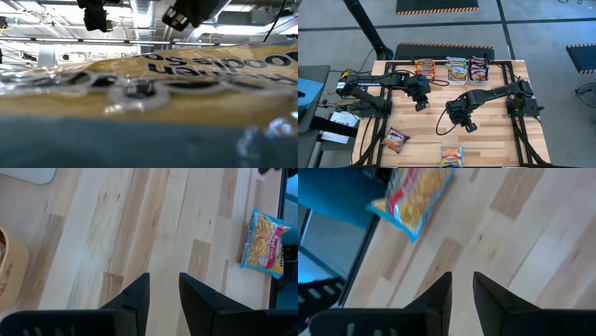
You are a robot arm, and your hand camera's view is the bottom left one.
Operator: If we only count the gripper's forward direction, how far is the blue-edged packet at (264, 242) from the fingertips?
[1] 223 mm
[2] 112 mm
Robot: [1]
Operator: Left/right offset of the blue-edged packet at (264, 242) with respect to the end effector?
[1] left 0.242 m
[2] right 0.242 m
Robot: [2]
